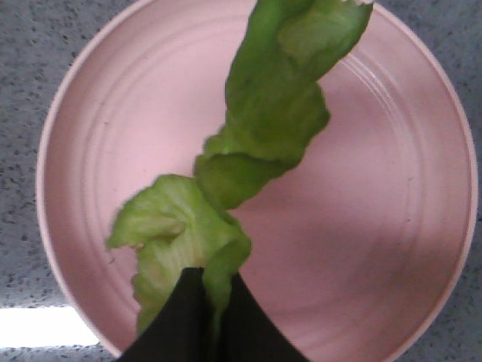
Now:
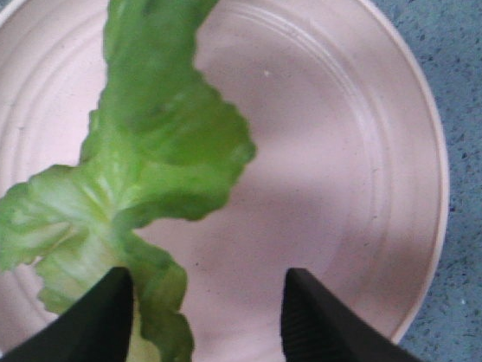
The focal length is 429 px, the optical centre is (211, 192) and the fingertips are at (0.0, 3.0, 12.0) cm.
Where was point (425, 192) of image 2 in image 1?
[455, 200]
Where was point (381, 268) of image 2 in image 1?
[412, 265]
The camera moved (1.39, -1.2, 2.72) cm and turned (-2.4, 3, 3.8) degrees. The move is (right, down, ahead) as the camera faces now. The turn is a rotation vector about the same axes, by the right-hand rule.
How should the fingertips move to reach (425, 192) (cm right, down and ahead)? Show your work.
In image 1: (455, 200)
Lens distortion: small
Corrected for the turn = (455, 200) rotated by (2.4, -3, -3.8) degrees = (426, 167)
Shift in y = 167 − 192 = -25 px
Pixels from centre = 167 − 192 = -25 px
Depth = (focal length × move down − pixels from centre × move ahead) / shift = (429 × (-1.2) − (-25) × 2.72) / (-25) = (-514.8 − (-68)) / (-25) = -446.8 / (-25) = 17.9 cm
Right of the camera = (x − centre x) × depth / focal length = (425 − 211) × 17.9 / 429 = 8.9 cm
Down from the camera = (y − centre y) × depth / focal length = (192 − 192) × 17.9 / 429 = 0.0 cm
Offset = (right, down, depth) − fingertips = (8.9, 0.0, 17.9) − (0.0, 3.0, 12.0) = (8.9, -3.0, 5.9) cm
Between the fingers? no
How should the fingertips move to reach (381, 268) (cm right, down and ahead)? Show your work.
In image 1: (412, 265)
Lens distortion: small
Corrected for the turn = (412, 265) rotated by (2.4, -3, -3.8) degrees = (388, 233)
Shift in y = 233 − 268 = -35 px
Pixels from centre = 233 − 192 = 41 px
Depth = (focal length × move down − pixels from centre × move ahead) / shift = (429 × (-1.2) − 41 × 2.72) / (-35) = (-514.8 − 111.52) / (-35) = -626.32 / (-35) = 17.9 cm
Right of the camera = (x − centre x) × depth / focal length = (381 − 211) × 17.9 / 429 = 7.1 cm
Down from the camera = (y − centre y) × depth / focal length = (268 − 192) × 17.9 / 429 = 3.2 cm
Offset = (right, down, depth) − fingertips = (7.1, 3.2, 17.9) − (0.0, 3.0, 12.0) = (7.1, 0.2, 5.9) cm
Between the fingers? no
